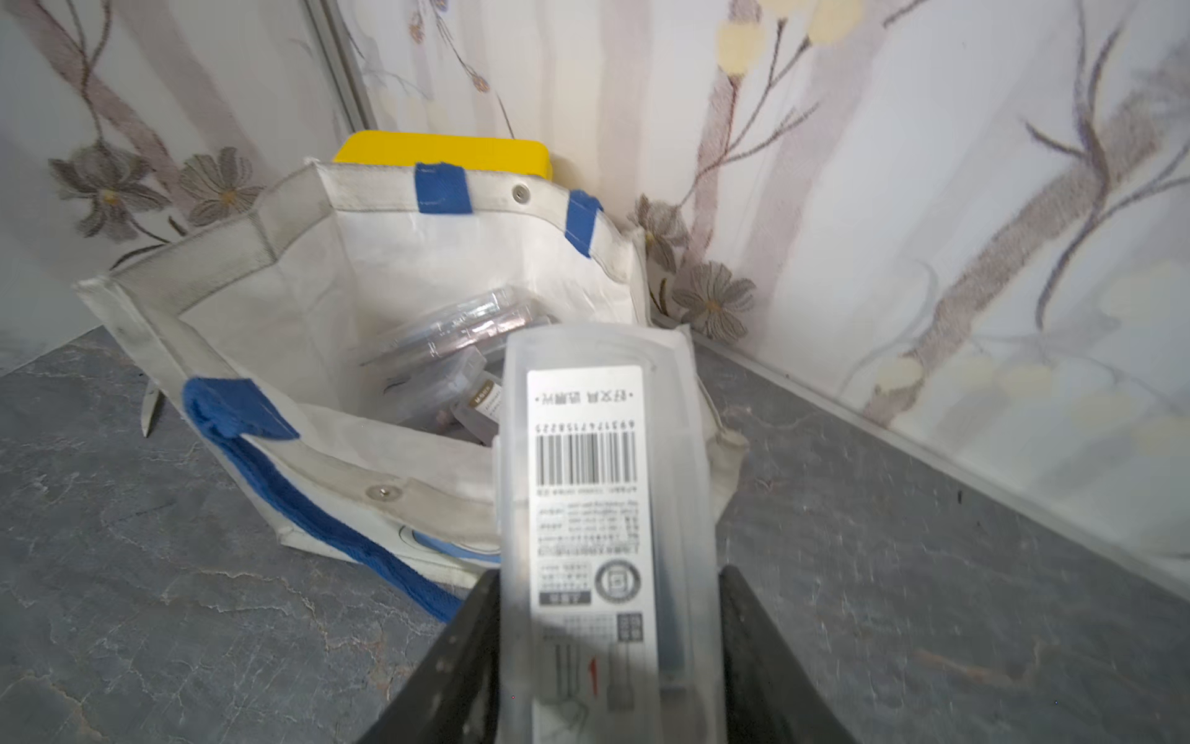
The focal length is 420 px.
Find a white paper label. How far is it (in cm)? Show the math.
Location: (597, 701)
Endpoints: (529, 559), (652, 553)
Apparent size = sqrt((652 - 529)**2 + (559 - 553)**2) = 123 px
Real size ~ 2.1 cm
Depth = focal length * real size / apparent size = 420 * 2.1 / 123 = 7.2 cm
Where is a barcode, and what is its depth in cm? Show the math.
Location: (592, 458)
Endpoints: (536, 460), (635, 457)
Apparent size = sqrt((635 - 536)**2 + (460 - 457)**2) = 99 px
Real size ~ 1.8 cm
Depth = focal length * real size / apparent size = 420 * 1.8 / 99 = 7.6 cm
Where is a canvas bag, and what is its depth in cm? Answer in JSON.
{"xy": [237, 314], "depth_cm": 23.8}
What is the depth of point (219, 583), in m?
0.330
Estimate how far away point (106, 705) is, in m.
0.283
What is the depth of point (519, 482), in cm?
7.6
